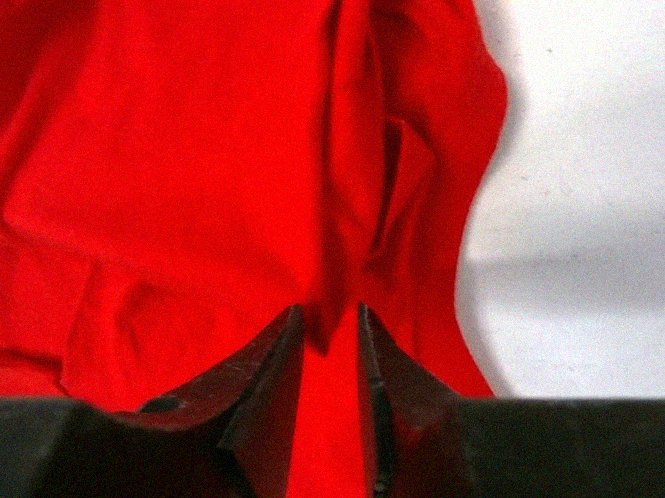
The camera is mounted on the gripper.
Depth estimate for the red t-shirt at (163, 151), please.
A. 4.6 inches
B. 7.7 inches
B
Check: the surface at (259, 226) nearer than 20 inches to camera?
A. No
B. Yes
B
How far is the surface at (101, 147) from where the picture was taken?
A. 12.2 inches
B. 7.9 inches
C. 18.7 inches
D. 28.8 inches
B
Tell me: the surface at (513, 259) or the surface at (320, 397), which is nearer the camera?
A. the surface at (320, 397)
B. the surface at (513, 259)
B
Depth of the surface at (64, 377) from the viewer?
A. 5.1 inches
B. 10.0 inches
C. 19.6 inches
B
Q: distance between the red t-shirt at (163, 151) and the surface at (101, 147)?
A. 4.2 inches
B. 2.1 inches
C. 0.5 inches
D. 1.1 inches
D
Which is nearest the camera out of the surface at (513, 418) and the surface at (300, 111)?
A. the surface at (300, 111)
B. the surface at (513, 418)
B
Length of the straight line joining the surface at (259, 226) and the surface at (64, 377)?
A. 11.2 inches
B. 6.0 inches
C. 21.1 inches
B
